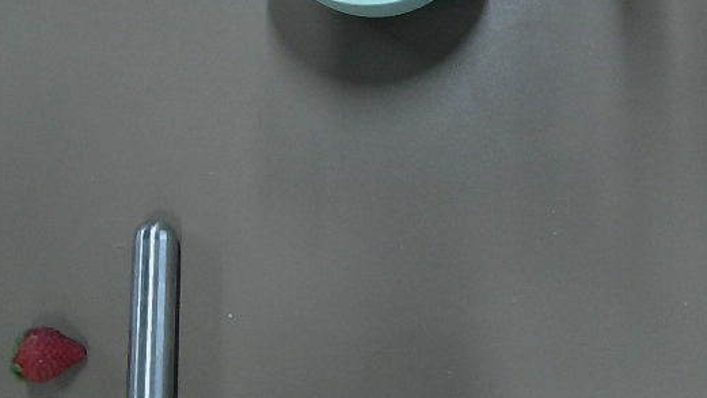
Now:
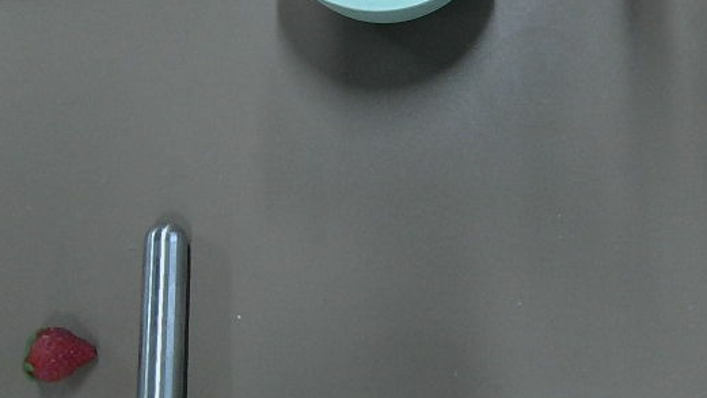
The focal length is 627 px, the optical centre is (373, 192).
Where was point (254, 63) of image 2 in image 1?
[244, 58]
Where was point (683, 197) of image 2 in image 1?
[678, 192]
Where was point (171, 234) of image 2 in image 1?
[161, 232]
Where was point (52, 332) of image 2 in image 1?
[40, 332]
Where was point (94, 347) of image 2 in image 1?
[83, 346]
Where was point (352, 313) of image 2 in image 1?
[344, 311]
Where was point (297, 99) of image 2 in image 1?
[288, 95]
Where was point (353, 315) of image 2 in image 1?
[345, 313]
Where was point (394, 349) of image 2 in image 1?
[386, 348]
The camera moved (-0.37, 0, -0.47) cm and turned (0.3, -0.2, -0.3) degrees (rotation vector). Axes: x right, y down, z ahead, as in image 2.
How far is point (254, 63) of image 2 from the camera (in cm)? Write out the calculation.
Match in image 1: (244, 58)
Lens distortion: small
Without the rotation = (244, 58) rotated by (-0.3, 0.2, 0.3) degrees = (247, 61)
Shift in x = 247 − 254 = -7 px, too small to triangulate
Depth ≈ 39.4 cm
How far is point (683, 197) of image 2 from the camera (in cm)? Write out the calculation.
Match in image 1: (678, 192)
Lens distortion: small
Without the rotation = (678, 192) rotated by (-0.3, 0.2, 0.3) degrees = (681, 197)
Shift in x = 681 − 683 = -2 px, too small to triangulate
Depth ≈ 34.9 cm
